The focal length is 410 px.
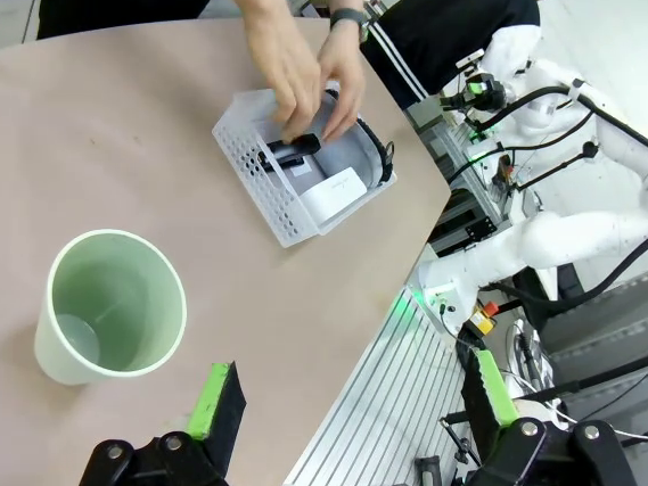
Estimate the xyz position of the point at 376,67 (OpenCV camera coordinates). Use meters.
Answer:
(0.161, -0.537, 1.183)

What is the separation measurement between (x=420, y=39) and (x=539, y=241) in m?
0.69

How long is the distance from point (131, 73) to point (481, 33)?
3.162 ft

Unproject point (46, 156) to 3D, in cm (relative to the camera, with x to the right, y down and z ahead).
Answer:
(-28.7, -8.9, 35.3)

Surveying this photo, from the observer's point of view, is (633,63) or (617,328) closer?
(633,63)

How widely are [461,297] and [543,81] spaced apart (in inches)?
23.21

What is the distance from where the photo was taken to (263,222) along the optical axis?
0.55 meters

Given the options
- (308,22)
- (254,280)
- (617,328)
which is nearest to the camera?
(254,280)

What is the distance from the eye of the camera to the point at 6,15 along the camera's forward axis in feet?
3.62

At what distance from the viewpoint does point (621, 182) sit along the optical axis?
254.4 cm

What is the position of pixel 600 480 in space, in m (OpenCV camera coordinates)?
(0.063, 0.054, 0.068)

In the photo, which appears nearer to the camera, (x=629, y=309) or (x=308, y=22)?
(x=308, y=22)

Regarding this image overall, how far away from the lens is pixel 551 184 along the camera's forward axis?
2840mm

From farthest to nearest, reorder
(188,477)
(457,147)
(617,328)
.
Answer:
(617,328) > (457,147) > (188,477)

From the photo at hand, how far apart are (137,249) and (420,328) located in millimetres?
844

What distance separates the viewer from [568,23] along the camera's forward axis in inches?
87.49

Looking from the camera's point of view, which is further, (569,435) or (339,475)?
(339,475)

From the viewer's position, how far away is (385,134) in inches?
37.26

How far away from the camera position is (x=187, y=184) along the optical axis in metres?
0.48

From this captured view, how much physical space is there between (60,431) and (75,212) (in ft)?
0.69

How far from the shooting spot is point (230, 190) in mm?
529

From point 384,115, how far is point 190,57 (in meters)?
0.55

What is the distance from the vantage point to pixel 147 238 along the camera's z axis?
414 millimetres
